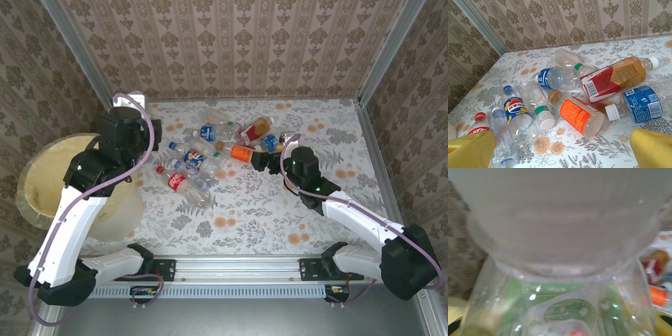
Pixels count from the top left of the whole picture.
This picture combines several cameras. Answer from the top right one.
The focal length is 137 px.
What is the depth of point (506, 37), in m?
0.74
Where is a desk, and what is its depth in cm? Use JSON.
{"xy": [598, 150], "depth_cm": 26.6}
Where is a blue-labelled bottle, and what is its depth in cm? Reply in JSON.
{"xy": [641, 104], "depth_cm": 23.4}
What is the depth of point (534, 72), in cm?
53.3
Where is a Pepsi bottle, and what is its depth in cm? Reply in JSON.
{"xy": [517, 111], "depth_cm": 34.2}
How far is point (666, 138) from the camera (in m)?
0.07
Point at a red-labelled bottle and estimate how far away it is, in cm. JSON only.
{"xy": [612, 79], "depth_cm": 29.2}
